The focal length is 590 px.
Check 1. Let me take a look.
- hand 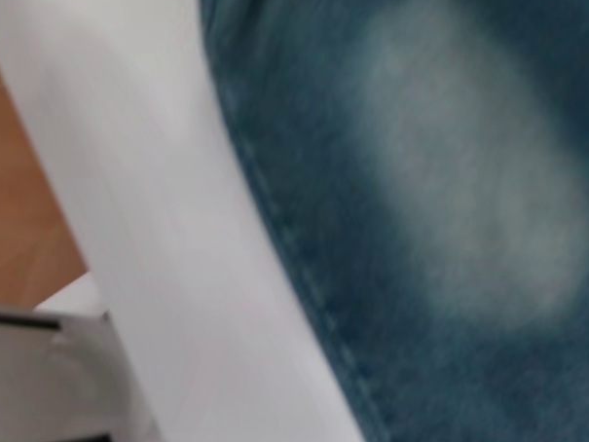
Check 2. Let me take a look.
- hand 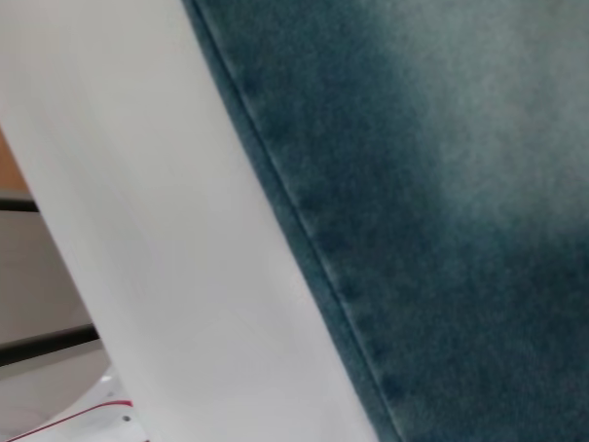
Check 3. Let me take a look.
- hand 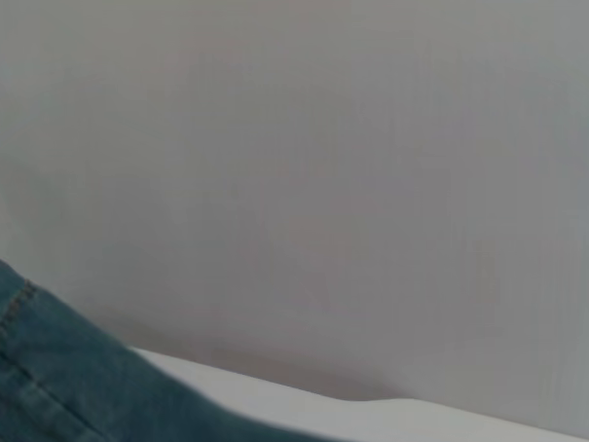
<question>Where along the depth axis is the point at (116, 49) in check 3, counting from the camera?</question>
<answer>Along the camera's viewing axis, the point at (116, 49) in check 3 is 0.449 m out.</answer>
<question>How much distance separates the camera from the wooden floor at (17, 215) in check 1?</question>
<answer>The depth of the wooden floor at (17, 215) in check 1 is 1.284 m.</answer>
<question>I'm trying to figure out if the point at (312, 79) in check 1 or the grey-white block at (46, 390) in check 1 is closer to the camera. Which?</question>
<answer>In the depth comparison of the point at (312, 79) in check 1 and the grey-white block at (46, 390) in check 1, the closer one is the point at (312, 79) in check 1.</answer>
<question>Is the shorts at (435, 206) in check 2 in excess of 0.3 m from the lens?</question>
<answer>No</answer>
